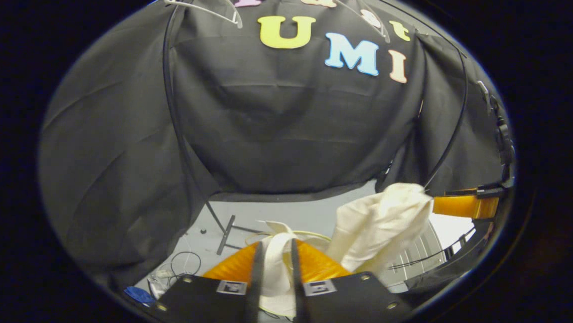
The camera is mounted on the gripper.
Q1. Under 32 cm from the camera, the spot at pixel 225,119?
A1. nope

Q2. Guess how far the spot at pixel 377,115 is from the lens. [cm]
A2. 81.4 cm

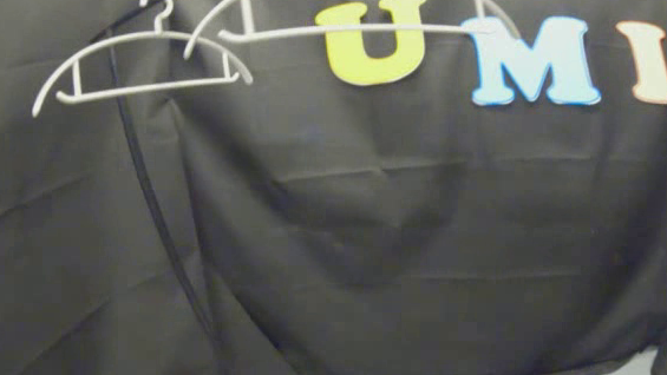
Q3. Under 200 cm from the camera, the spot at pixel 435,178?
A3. yep

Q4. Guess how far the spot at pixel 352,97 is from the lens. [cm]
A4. 101.8 cm

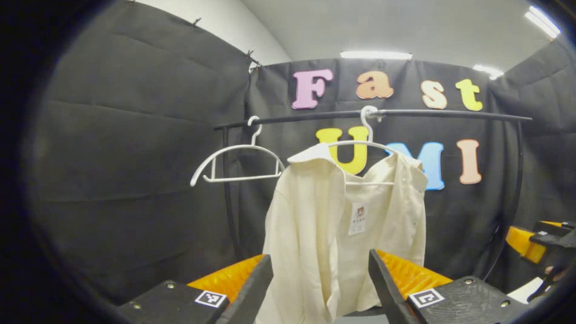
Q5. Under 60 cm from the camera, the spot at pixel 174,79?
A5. nope

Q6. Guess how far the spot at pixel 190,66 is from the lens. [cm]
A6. 94.7 cm

